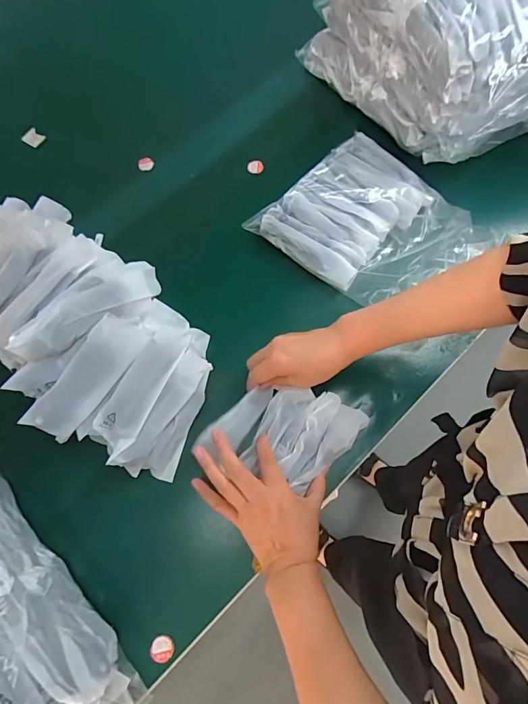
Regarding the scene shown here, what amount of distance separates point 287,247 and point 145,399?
282 millimetres

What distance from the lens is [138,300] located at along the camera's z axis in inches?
17.95

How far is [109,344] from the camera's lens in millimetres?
456

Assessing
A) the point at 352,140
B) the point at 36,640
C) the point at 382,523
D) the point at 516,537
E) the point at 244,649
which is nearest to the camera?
the point at 516,537

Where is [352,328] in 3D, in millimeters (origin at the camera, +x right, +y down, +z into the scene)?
(95, -26, 441)

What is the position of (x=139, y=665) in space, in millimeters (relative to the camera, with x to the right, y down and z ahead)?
(-133, 333, 441)

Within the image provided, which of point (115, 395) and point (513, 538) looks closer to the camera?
point (513, 538)

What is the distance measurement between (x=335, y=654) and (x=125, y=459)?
0.278 m

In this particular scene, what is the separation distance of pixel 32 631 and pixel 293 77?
2.691 ft

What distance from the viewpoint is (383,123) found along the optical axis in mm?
645

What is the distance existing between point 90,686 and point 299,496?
249mm

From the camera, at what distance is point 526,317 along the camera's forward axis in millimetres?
330

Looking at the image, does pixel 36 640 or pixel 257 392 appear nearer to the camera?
pixel 36 640

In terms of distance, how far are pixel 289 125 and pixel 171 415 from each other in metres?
0.519

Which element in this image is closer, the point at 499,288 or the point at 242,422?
the point at 499,288

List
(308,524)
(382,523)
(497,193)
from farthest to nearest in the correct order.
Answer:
(382,523) > (497,193) > (308,524)

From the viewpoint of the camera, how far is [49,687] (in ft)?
1.036

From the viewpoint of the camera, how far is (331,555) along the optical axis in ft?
3.582

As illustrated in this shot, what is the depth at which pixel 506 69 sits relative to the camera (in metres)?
0.472

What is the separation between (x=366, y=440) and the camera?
0.527 meters

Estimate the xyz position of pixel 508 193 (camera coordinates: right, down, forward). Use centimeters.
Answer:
(44.0, -28.5, 74.4)

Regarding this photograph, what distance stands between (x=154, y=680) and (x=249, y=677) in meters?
1.581

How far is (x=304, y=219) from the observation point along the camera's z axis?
0.577 metres
